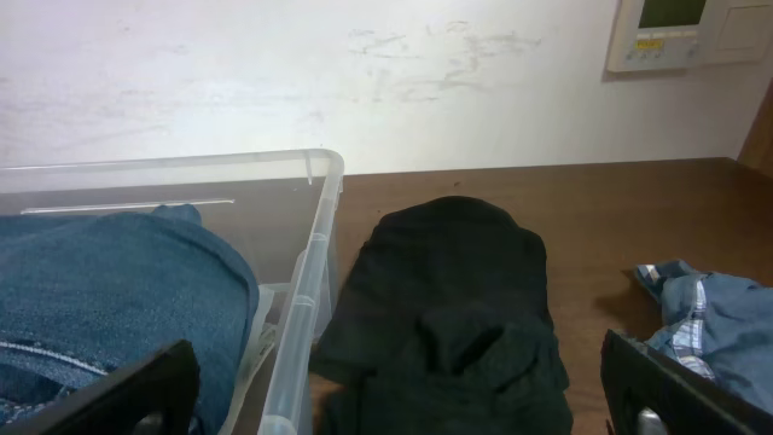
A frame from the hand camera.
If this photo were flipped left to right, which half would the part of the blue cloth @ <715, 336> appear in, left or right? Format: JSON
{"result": "left"}
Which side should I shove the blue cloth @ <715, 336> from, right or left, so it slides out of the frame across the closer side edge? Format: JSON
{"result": "left"}
